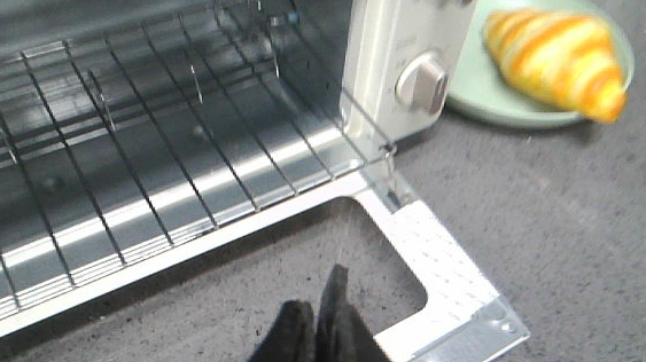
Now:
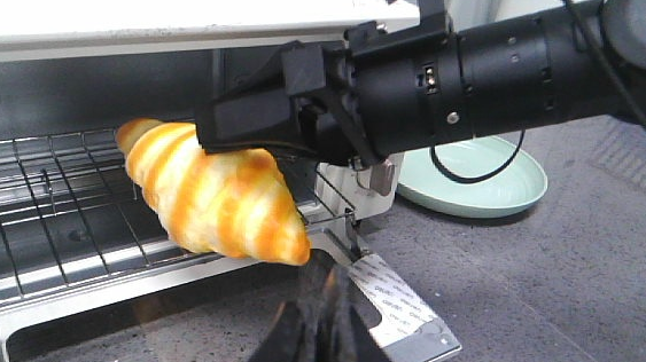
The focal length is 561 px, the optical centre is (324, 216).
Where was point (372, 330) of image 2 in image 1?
[412, 318]
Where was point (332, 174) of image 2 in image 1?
[362, 91]
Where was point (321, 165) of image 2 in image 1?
[348, 76]
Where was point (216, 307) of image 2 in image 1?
[224, 272]
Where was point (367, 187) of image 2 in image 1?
[409, 102]
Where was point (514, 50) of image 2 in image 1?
out of view
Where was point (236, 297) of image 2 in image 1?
[249, 256]
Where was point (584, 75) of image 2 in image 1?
out of view
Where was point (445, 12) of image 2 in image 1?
out of view
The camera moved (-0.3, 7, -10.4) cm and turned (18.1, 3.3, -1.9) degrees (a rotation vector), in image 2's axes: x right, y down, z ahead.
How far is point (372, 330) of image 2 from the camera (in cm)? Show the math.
In image 1: (412, 318)
Lens distortion: small
Corrected for the turn = (412, 318) rotated by (-18.1, -3.3, 1.9) degrees = (380, 521)
Disparity in y = 521 - 330 = 191 px
Pixels from centre = 521 - 216 = 305 px
Depth = (focal length * move down - pixels from centre * move ahead) / disparity = (561 * 7 - 305 * (-10.4)) / 191 = (3927 - (-3172)) / 191 = 7099 / 191 = 37.2 cm
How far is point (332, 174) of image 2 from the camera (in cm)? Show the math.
In image 1: (362, 91)
Lens distortion: small
Corrected for the turn = (362, 91) rotated by (-18.1, -3.3, 1.9) degrees = (330, 271)
Disparity in y = 271 - 174 = 97 px
Pixels from centre = 271 - 216 = 55 px
Depth = (focal length * move down - pixels from centre * move ahead) / disparity = (561 * 7 - 55 * (-10.4)) / 97 = (3927 - (-572)) / 97 = 4499 / 97 = 46.4 cm
